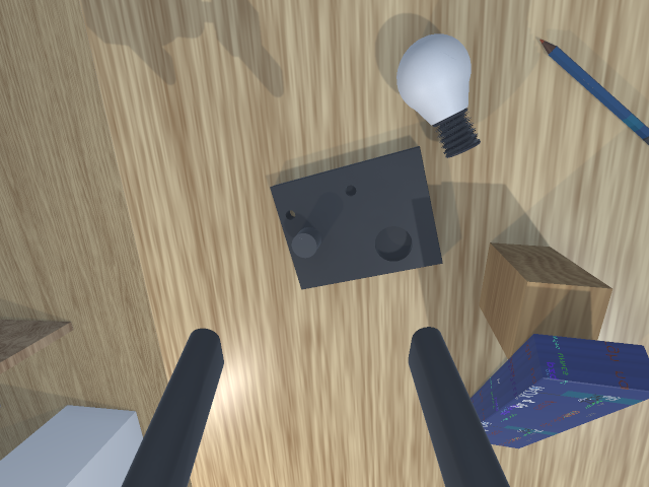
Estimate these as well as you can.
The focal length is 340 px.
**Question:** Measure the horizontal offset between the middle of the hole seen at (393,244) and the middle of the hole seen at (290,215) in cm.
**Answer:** 9.1

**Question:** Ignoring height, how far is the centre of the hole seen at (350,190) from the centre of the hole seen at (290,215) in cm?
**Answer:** 5.6

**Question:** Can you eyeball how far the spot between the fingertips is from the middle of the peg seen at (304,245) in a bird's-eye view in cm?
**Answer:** 4.3

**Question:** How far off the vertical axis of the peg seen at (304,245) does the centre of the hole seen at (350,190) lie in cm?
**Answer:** 5.5

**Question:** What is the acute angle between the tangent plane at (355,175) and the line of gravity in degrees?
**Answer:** 90

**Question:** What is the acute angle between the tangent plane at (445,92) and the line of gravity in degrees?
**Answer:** 62

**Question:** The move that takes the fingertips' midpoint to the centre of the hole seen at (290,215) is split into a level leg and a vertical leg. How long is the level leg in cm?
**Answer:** 5.9

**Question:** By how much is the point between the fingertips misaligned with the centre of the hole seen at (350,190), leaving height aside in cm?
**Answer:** 3.1

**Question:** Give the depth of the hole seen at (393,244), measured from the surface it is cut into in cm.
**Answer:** 0.9

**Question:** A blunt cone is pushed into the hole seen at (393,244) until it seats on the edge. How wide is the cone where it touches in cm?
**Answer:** 3.1

